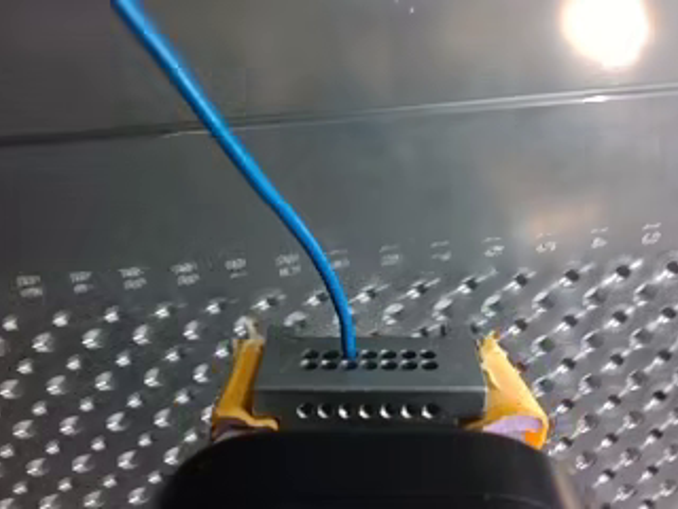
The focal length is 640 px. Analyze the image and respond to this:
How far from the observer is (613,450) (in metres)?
0.28

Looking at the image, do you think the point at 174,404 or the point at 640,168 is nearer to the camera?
the point at 640,168

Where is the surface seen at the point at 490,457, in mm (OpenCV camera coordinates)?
(19, 25, 78)

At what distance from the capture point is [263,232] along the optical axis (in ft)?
0.79

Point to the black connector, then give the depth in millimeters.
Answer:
(369, 374), 113 millimeters

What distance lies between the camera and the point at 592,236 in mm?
242

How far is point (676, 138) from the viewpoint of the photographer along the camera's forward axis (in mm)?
228

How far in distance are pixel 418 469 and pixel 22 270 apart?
8.47 inches

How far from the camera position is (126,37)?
21.6 centimetres

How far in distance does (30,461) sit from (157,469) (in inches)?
2.13

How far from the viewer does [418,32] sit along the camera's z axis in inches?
8.47

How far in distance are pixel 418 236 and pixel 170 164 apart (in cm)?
9.5

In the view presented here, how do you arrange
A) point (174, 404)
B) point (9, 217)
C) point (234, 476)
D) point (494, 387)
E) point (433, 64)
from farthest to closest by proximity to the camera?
1. point (174, 404)
2. point (9, 217)
3. point (433, 64)
4. point (494, 387)
5. point (234, 476)

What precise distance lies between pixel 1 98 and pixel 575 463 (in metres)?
0.27

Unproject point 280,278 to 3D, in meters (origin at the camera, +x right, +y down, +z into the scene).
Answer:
(-0.023, 0.010, 0.248)

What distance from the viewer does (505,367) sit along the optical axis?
0.397ft

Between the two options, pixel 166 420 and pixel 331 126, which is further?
pixel 166 420

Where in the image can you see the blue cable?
[223, 136]

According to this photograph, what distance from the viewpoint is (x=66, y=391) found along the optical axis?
0.27 metres
